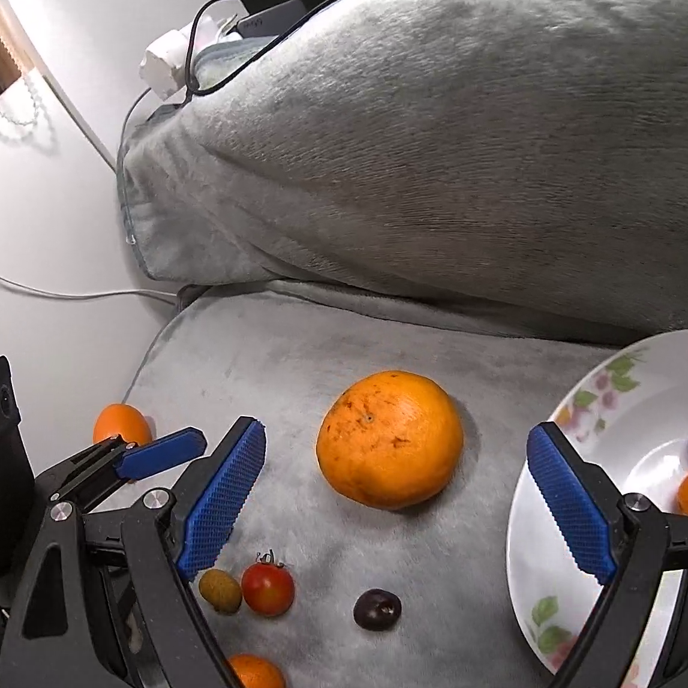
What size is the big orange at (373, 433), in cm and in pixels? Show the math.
Physical size ≈ 6.9 cm
Edge pixels: (324, 417), (458, 461)
Size in the image = √((458 - 324)² + (461 - 417)²) = 141 px
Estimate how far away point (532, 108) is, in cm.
9.9
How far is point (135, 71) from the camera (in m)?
0.29
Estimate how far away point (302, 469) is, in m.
0.22
